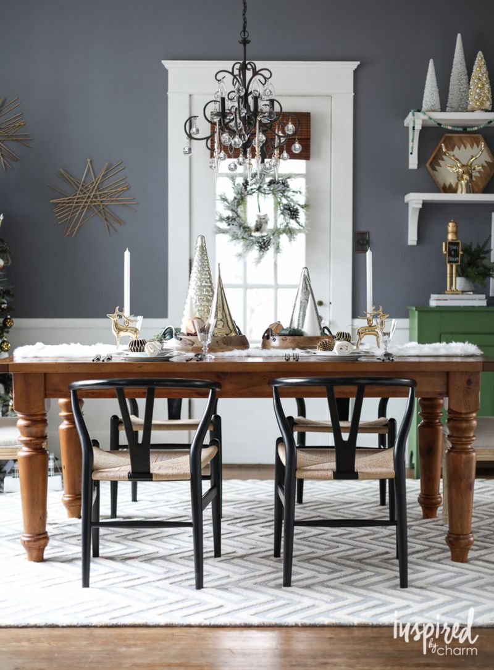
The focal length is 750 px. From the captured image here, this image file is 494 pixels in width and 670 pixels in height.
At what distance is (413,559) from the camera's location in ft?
9.54

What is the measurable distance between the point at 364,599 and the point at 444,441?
92 centimetres

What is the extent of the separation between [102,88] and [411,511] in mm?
3132

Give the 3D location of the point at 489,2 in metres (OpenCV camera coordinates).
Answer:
(1.53, -2.09, 4.73)

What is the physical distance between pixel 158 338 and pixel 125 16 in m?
2.58

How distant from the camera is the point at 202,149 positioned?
475cm

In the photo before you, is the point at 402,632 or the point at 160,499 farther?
the point at 160,499

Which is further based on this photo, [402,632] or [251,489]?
[251,489]

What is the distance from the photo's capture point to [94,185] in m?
4.71

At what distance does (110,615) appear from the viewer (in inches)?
92.8

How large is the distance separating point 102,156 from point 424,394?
2807mm

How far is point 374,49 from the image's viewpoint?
4715mm

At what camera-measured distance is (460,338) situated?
4.48 meters

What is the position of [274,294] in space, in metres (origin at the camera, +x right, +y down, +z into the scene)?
(0.18, -0.26, 4.82)

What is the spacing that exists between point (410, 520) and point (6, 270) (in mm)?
2876

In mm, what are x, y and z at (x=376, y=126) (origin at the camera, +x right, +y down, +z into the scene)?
(818, -1310, 4738)

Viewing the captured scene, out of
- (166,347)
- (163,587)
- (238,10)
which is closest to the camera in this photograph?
(163,587)

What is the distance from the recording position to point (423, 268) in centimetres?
478

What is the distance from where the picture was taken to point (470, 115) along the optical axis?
14.9 ft

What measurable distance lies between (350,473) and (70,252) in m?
2.82

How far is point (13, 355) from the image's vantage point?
304 centimetres

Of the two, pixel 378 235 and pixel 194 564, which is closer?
pixel 194 564

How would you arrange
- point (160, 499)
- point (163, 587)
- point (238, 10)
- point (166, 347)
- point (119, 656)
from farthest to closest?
point (238, 10), point (160, 499), point (166, 347), point (163, 587), point (119, 656)
